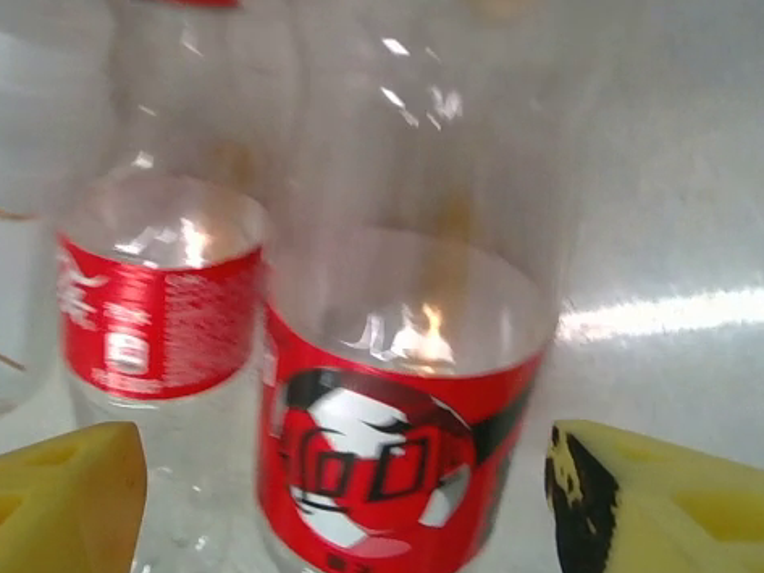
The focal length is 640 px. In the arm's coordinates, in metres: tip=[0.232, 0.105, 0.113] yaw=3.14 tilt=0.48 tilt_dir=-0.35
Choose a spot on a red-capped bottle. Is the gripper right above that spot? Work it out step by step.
Red-capped bottle: at (160, 294)
Going straight down, the gripper lands at: (499, 240)
Gap right in the picture ≈ -0.077 m
Gap up in the picture ≈ -0.008 m
Picture right, in the arm's axes = (cos(yaw), sin(yaw)) = (cos(3.14), sin(3.14)) = (-1.000, 0.002)
Picture up, in the arm's axes = (-sin(yaw), cos(yaw)) = (-0.002, -1.000)
Move = gap right × picture right + gap up × picture up = -0.077 × (-1.000, 0.002) + (-0.008) × (-0.002, -1.000) = (0.077, 0.008) m
New position = tip + move = (0.232, 0.105) + (0.077, 0.008) = (0.309, 0.113) m
Distance to move = √(0.077² + 0.008²) = 0.077 m
Lined up (within 0.02 m)? 0.077 ≥ 0.02, so no
